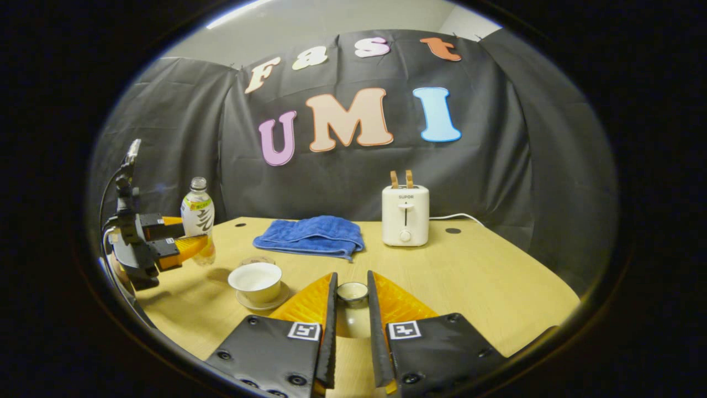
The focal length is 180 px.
width check, the white toaster vs 80mm: is it wider
Write 1 for yes and 0 for no.
1
In this picture, how far from the camera is the cup at (x=254, y=278)?
235mm.
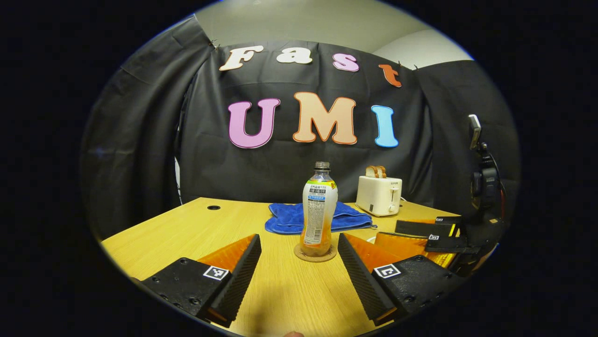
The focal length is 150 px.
In this picture, how far from the camera is the round cork coaster?
229mm.
